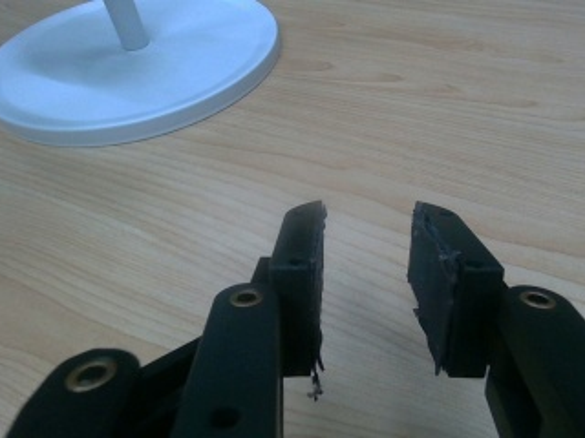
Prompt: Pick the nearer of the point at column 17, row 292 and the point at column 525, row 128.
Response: point at column 17, row 292

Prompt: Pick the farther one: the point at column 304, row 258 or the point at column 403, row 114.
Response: point at column 403, row 114

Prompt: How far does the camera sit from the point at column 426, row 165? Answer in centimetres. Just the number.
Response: 20.3

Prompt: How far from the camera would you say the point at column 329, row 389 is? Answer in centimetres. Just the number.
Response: 13.8

